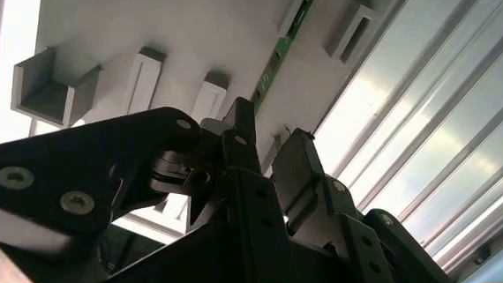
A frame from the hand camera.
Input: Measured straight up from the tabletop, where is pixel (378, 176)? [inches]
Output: 0.0 inches
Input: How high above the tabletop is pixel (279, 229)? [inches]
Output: 7.0 inches
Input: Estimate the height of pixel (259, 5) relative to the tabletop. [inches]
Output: 0.0 inches
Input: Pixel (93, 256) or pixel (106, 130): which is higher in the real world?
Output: pixel (93, 256)
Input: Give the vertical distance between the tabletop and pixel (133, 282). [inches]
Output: 7.7 inches
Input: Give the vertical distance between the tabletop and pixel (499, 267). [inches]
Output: 1.3 inches
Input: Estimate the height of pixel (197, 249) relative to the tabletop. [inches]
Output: 7.3 inches
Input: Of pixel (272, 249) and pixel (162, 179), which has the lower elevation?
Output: pixel (162, 179)
